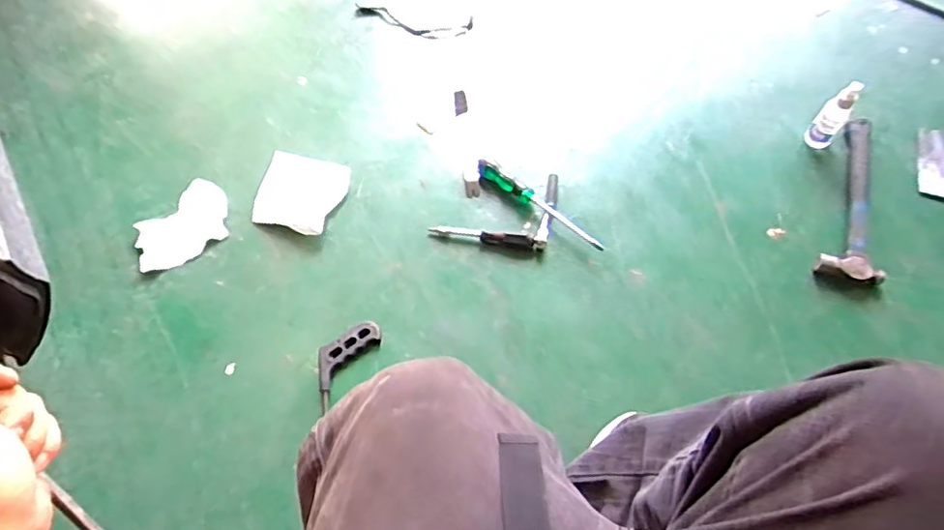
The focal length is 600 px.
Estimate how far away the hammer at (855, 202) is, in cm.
100.3
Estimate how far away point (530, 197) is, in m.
0.99
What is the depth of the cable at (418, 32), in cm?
120.6
